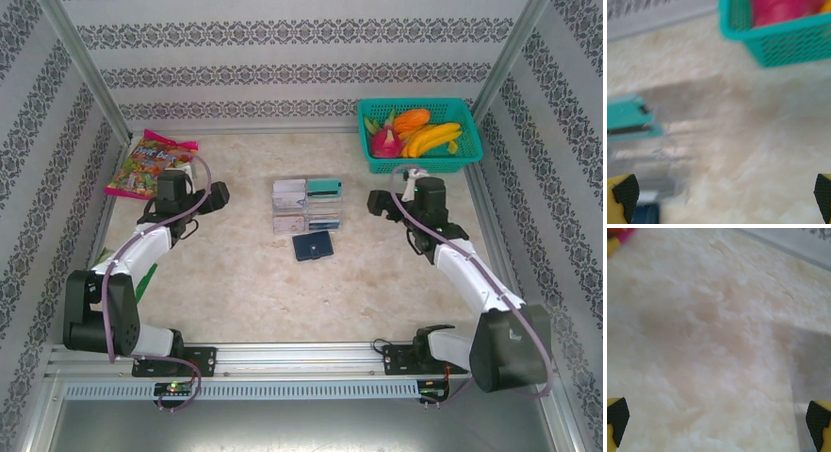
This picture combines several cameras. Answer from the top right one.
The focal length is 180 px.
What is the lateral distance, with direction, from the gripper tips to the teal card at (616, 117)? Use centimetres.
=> Left 12.9 centimetres.
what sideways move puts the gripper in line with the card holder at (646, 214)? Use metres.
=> Left 0.104 metres.
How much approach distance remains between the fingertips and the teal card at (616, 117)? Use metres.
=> 0.123 metres.
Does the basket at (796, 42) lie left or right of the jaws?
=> Right.
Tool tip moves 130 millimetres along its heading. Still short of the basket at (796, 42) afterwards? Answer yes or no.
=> Yes.
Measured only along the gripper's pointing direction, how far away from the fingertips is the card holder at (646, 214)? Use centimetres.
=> 9.0 centimetres.
